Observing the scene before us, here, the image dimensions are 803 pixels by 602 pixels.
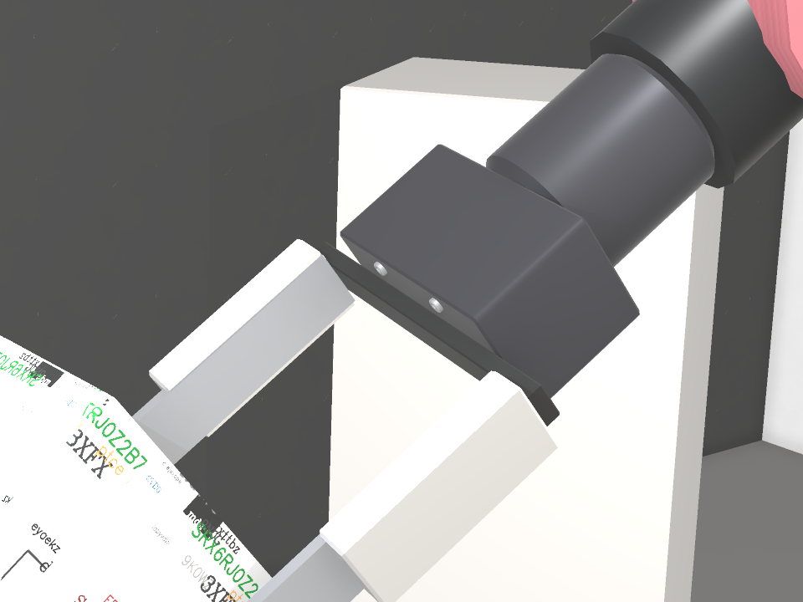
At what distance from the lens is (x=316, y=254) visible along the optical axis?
0.613 metres

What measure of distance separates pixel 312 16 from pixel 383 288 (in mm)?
2929

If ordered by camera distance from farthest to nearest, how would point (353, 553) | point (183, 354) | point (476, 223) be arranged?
point (183, 354) → point (476, 223) → point (353, 553)

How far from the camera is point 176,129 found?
3331 mm

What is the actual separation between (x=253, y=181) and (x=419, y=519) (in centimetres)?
297.7

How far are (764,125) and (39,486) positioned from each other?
253 millimetres

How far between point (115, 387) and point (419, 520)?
2904 mm

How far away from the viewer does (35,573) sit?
1.569ft

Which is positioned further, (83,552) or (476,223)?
(476,223)

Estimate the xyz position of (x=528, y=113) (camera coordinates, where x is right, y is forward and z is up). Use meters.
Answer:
(0.169, 2.476, 0.250)

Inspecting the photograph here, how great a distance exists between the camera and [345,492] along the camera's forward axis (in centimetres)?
268.3

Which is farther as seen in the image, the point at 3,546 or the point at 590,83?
the point at 590,83

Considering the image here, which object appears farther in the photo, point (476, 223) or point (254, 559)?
point (476, 223)

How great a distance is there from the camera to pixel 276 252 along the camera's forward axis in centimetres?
353.7

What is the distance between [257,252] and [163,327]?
23.7 cm

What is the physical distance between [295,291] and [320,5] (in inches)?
114.87

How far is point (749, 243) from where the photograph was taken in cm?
444.5

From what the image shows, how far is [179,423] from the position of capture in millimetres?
607

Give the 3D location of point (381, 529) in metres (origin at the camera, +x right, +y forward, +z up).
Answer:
(-0.006, 0.508, -0.063)

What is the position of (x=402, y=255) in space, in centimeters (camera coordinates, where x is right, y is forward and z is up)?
(0.0, 57.3, 1.4)

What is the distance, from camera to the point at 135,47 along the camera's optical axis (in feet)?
10.628

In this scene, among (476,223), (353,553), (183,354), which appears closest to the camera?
(353,553)

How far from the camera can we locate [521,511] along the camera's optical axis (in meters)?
2.613
